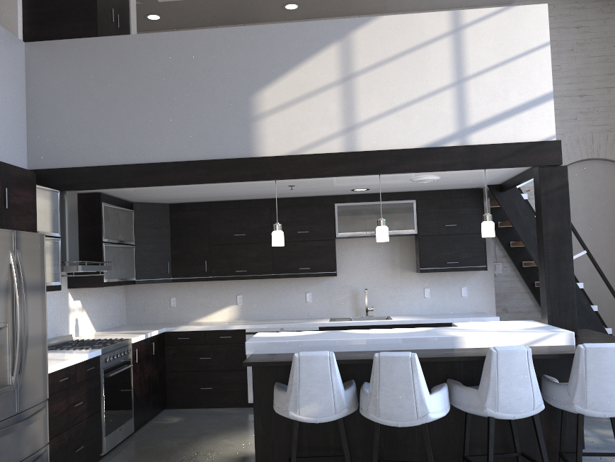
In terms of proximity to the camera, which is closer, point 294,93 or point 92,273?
point 294,93

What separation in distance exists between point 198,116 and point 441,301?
12.0ft

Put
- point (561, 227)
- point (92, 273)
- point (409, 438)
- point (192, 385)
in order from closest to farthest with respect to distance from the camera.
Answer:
point (409, 438), point (561, 227), point (92, 273), point (192, 385)

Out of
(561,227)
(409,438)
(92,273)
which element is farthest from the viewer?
(92,273)

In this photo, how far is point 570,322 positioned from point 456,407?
1251 mm

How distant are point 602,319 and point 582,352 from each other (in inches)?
160

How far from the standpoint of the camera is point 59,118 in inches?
208

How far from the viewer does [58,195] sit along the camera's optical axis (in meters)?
5.06

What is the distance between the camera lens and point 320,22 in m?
5.18

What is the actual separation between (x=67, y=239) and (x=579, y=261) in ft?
19.2

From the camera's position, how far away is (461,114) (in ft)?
16.6

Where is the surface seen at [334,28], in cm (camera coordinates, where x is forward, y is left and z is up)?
(518, -22, 166)

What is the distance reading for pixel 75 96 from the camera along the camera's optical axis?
528 cm

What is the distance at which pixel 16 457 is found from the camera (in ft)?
11.9

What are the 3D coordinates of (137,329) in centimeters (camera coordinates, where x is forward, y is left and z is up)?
(665, 182, -106)

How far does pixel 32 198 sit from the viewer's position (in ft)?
13.5

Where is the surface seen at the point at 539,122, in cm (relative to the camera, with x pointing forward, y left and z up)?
(503, -183, 86)

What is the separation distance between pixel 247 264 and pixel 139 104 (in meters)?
2.47

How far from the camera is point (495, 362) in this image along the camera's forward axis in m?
3.85

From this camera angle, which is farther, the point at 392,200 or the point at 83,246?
the point at 392,200

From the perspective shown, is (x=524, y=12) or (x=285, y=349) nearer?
(x=285, y=349)

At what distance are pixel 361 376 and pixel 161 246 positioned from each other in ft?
11.4

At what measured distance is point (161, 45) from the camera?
17.2 ft
